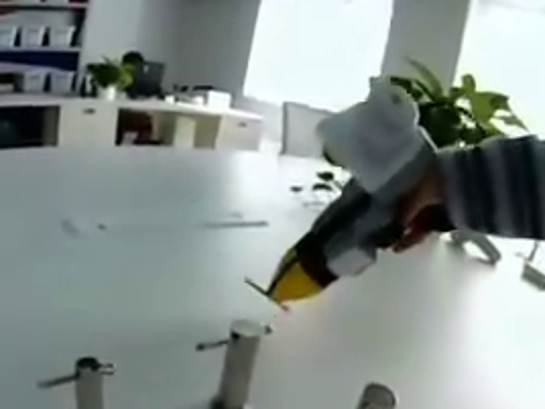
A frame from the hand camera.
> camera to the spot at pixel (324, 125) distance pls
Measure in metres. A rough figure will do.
It's about 0.32 metres away.
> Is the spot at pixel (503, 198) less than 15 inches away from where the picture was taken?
Yep
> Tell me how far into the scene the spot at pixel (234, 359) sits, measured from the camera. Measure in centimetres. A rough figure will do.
23 centimetres from the camera.
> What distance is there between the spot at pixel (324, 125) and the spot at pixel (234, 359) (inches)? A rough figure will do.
I get 7 inches.
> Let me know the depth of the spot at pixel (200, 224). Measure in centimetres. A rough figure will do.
Roughly 58 centimetres.
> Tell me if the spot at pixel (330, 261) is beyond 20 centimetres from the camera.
Yep
